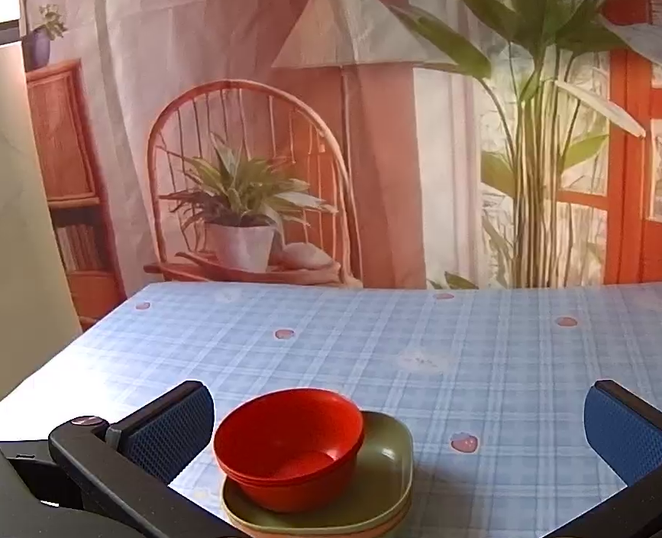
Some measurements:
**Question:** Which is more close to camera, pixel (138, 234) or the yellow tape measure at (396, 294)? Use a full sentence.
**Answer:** I don't see the yellow tape measure anywhere in the frame.

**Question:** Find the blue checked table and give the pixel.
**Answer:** (503, 367)

